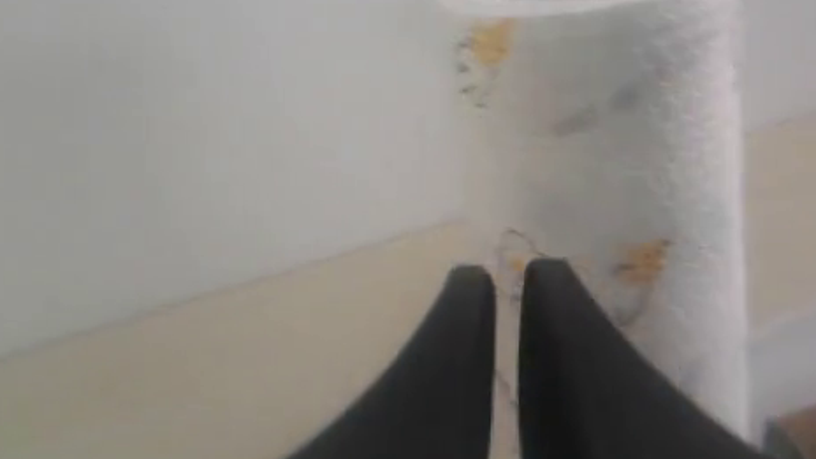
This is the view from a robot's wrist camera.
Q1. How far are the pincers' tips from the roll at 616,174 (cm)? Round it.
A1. Roughly 10 cm

